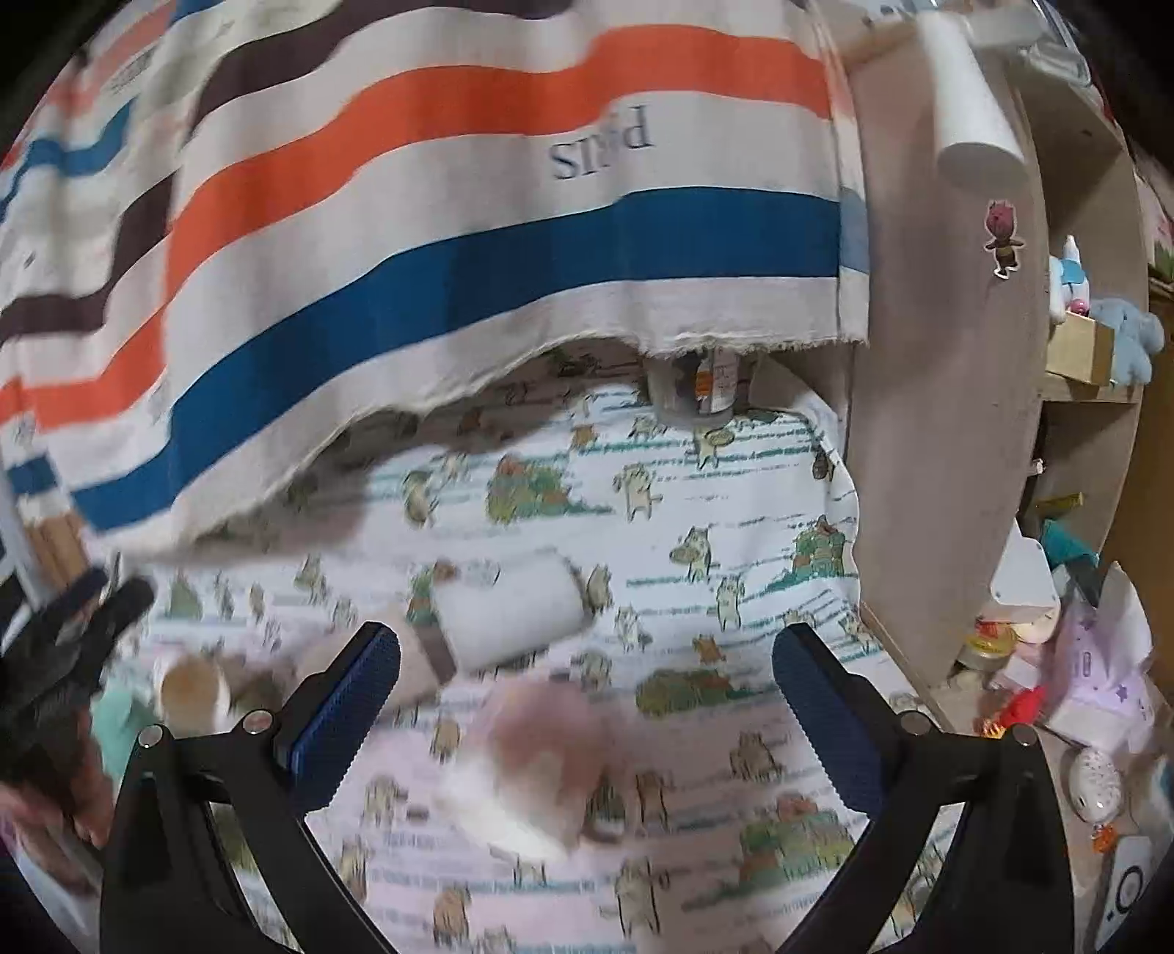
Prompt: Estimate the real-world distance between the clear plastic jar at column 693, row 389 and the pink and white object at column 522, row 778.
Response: Approx. 302 millimetres.

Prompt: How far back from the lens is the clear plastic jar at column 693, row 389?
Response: Approx. 352 millimetres.

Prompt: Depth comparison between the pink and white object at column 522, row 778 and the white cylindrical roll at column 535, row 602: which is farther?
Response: The white cylindrical roll.

